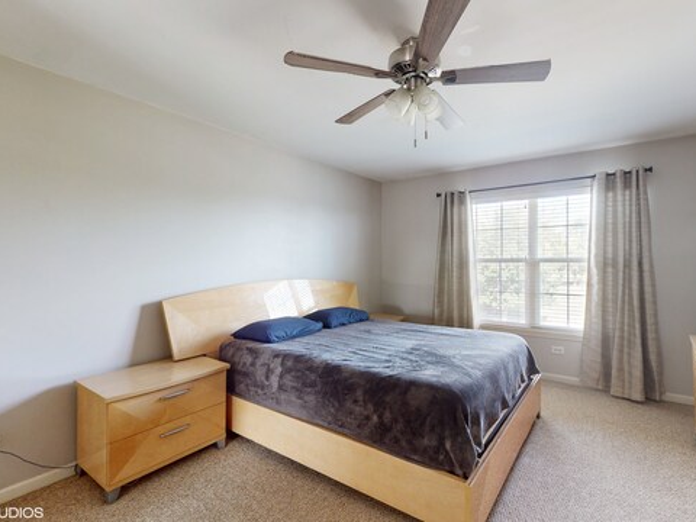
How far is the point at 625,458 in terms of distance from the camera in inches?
77.6

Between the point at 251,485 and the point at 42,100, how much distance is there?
2652mm

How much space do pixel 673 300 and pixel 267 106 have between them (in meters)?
3.95

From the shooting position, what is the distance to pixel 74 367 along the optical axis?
2.37 metres

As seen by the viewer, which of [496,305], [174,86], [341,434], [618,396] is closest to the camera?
[341,434]

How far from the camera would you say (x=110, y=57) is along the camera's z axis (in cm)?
208

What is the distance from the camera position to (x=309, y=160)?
389cm

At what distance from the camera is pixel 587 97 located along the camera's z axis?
7.01 feet

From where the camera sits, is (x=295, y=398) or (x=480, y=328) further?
(x=480, y=328)

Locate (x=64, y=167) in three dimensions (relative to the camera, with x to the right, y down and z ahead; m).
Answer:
(-1.75, -0.59, 2.35)

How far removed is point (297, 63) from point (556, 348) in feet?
11.8

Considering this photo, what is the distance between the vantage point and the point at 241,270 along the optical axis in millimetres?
3250

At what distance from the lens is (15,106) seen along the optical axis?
86.5 inches

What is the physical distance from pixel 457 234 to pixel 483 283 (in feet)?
2.29

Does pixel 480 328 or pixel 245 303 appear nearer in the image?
pixel 245 303

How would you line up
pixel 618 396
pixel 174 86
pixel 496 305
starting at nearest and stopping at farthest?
pixel 174 86 < pixel 618 396 < pixel 496 305

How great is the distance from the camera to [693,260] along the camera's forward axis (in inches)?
102

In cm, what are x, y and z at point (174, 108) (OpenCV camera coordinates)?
(-129, -117, 274)

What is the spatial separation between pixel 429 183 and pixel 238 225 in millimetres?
2495

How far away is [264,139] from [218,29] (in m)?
1.56

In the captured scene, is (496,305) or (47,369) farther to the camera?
(496,305)

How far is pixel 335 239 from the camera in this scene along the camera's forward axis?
4.23 meters

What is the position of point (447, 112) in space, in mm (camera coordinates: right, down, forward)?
(612, -893, 1911)
